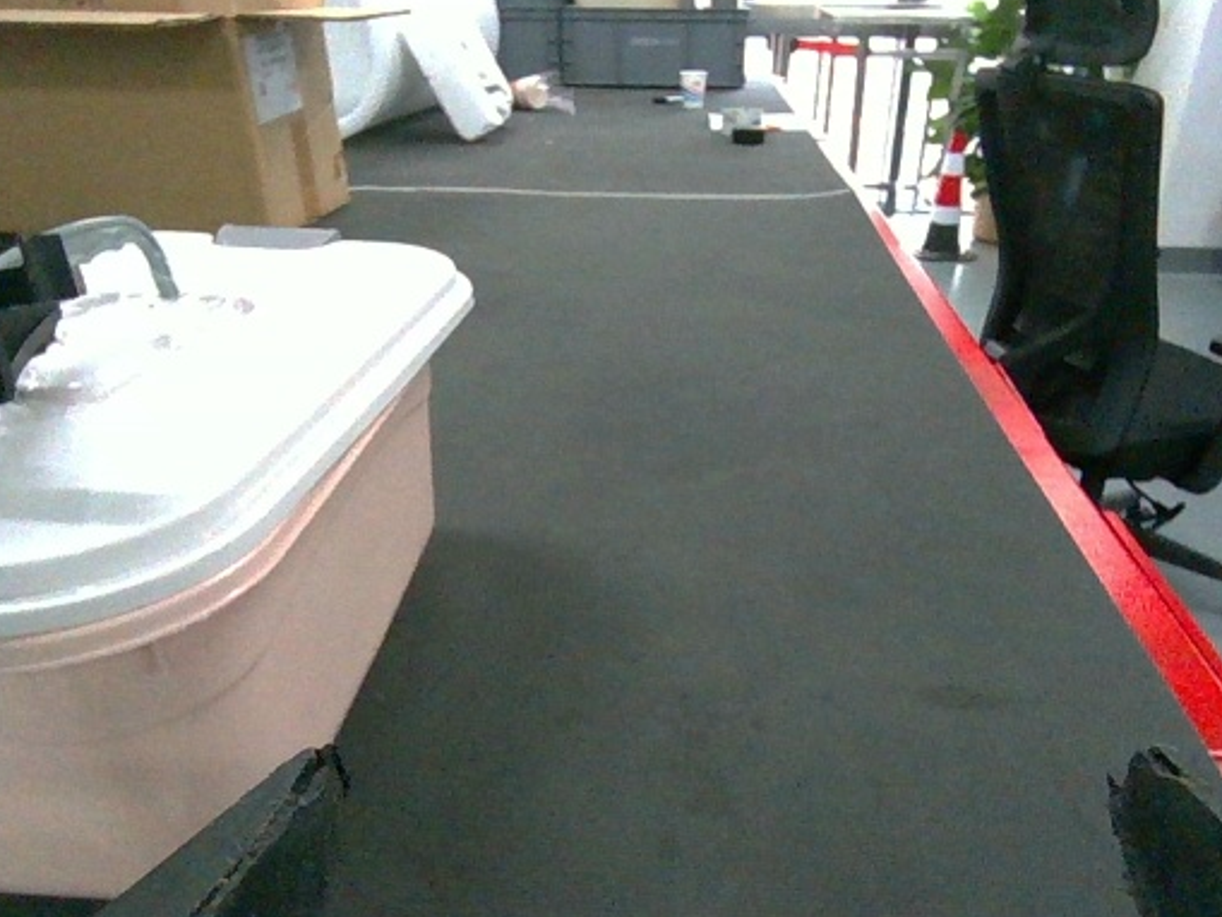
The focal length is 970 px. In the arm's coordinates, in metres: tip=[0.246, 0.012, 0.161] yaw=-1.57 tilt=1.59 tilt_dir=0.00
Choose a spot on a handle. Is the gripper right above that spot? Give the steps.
Handle: pixel (106, 241)
Going straight down, the gripper lands: below the picture
Error right in the picture ~ -0.227 m
Error up in the picture ~ 0.314 m
Picture right, in the arm's axes = (cos(yaw), sin(yaw)) = (cos(-1.57), sin(-1.57)) = (0.001, -1.000)
Picture up, in the arm's axes = (-sin(yaw), cos(yaw)) = (1.000, 0.001)
Move = error right * picture right + error up * picture up = -0.227 * (0.001, -1.000) + 0.314 * (1.000, 0.001) = (0.314, 0.227) m
Goal = tip + move = (0.246, 0.012) + (0.314, 0.227) = (0.560, 0.239) m
Length of the move = sqrt(0.314**2 + 0.227**2) = 0.387 m
Lined up (within 0.02 m)? 0.387 >= 0.02, so no
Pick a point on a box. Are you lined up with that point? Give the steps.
Box: pixel (142, 682)
Going straight down, the gripper lands: below the picture
Error right in the picture ~ -0.149 m
Error up in the picture ~ 0.137 m
Picture right, in the arm's axes = (cos(yaw), sin(yaw)) = (cos(-1.57), sin(-1.57)) = (0.001, -1.000)
Picture up, in the arm's axes = (-sin(yaw), cos(yaw)) = (1.000, 0.001)
Move = error right * picture right + error up * picture up = -0.149 * (0.001, -1.000) + 0.137 * (1.000, 0.001) = (0.137, 0.149) m
Goal = tip + move = (0.246, 0.012) + (0.137, 0.149) = (0.383, 0.161) m
Length of the move = sqrt(0.137**2 + 0.149**2) = 0.202 m
Lined up (within 0.02 m)? 0.202 >= 0.02, so no
